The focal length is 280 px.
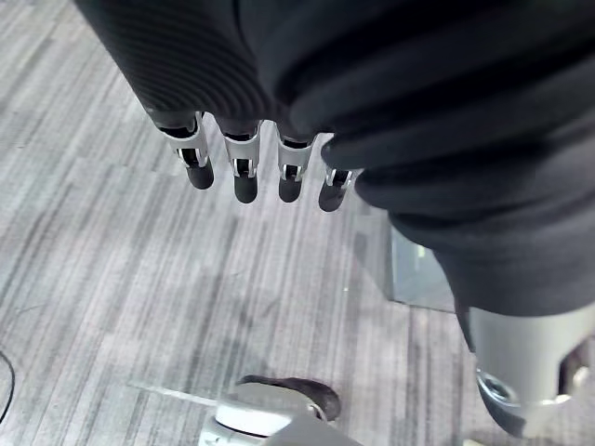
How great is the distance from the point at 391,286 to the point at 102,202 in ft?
2.407

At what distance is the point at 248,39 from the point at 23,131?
3.474 ft

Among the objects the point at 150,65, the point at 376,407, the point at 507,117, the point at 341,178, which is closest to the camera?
the point at 507,117

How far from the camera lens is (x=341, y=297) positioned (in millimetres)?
629

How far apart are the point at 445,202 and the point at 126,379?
0.709 m

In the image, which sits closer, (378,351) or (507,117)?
(507,117)

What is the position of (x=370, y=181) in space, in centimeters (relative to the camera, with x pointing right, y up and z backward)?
(1.9, 1.5, -8.3)

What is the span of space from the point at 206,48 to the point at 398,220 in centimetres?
7.6

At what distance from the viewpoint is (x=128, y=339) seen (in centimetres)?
59.5

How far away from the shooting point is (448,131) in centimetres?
6.0

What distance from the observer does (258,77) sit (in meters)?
0.082

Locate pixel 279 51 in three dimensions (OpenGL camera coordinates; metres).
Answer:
(-0.006, 0.041, -0.065)

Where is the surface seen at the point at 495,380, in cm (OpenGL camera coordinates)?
(7.2, -5.6, -10.7)

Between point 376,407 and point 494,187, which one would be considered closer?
point 494,187

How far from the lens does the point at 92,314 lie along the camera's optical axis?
60.9 cm

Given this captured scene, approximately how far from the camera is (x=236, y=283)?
635mm

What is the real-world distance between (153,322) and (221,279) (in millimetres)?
165

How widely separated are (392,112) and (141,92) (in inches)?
3.63

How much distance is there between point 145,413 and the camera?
1.807 feet

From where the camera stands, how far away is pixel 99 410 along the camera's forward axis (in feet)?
1.804

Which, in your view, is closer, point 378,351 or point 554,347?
point 554,347

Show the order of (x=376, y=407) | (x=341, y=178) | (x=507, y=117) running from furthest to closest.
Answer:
(x=376, y=407) → (x=341, y=178) → (x=507, y=117)

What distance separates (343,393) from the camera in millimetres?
562
